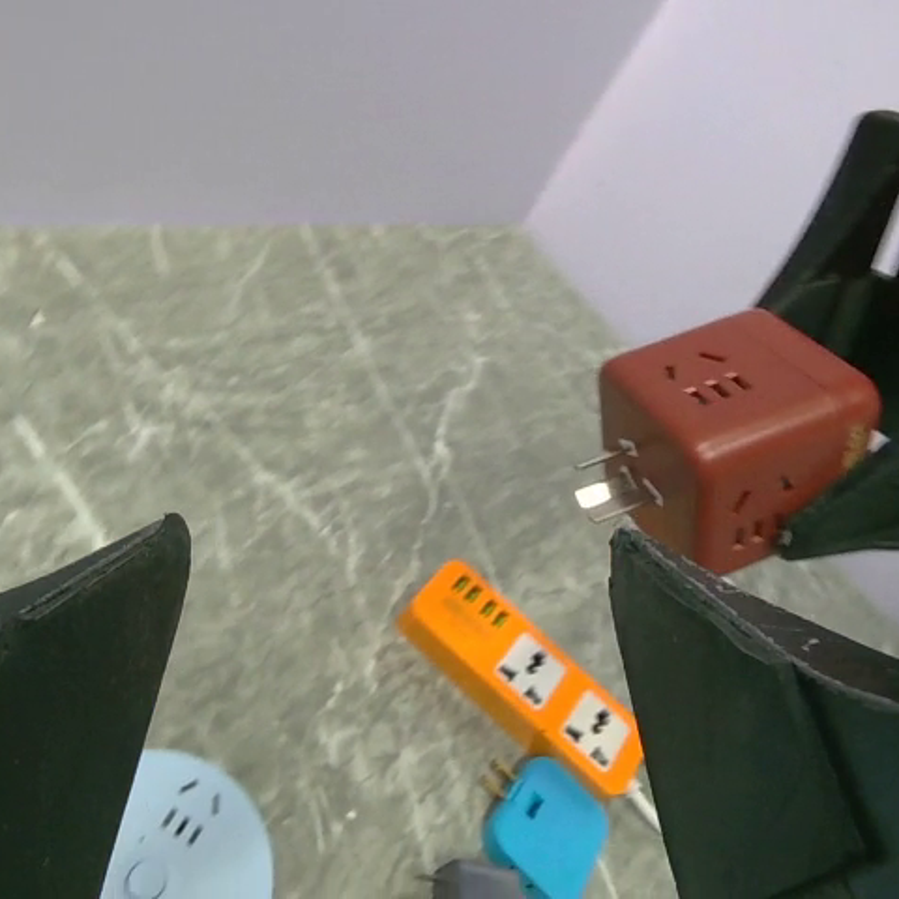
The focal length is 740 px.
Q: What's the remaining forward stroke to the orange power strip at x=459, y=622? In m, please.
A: 0.115
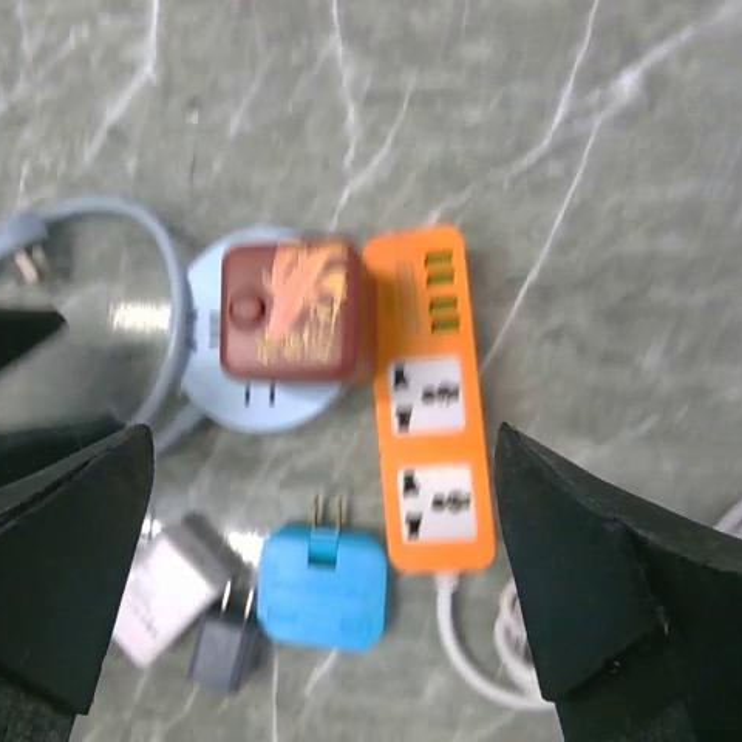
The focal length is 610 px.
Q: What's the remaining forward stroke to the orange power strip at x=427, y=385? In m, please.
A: 0.093
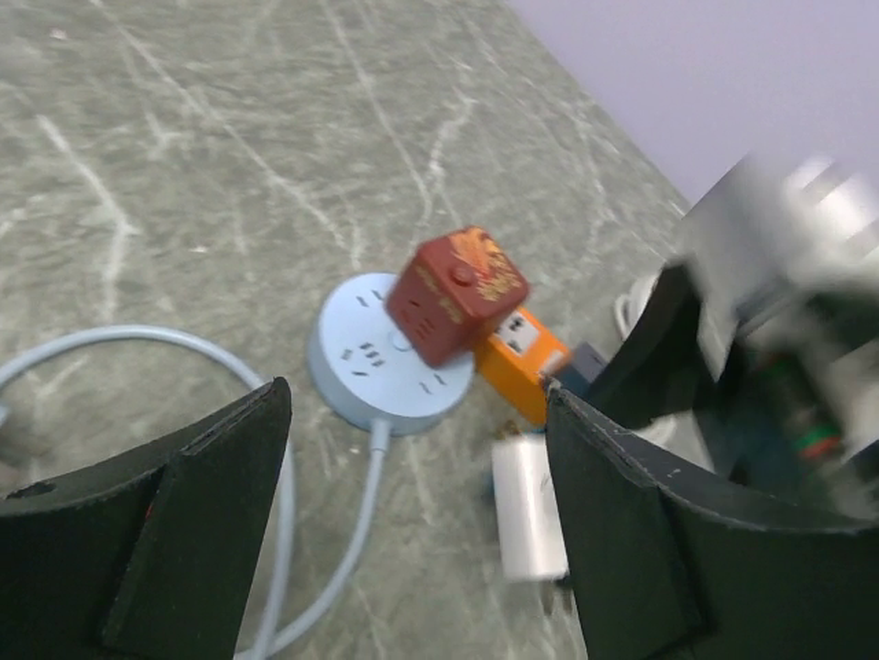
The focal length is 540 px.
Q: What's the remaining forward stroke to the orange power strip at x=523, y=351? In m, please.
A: 0.144
